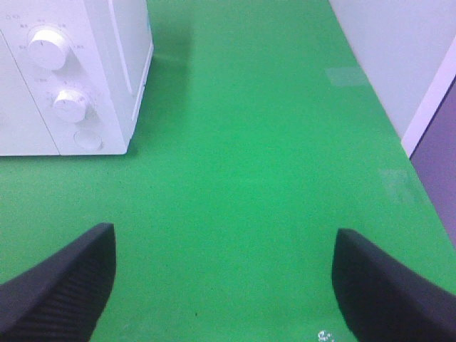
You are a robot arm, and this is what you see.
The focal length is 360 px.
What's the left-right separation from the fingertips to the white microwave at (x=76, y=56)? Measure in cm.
Left by 15.7 cm.
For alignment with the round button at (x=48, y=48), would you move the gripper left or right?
Left.
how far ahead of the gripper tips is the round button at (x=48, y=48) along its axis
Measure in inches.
About 11.0 in.
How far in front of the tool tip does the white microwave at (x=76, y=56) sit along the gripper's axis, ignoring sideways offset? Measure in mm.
About 303 mm.
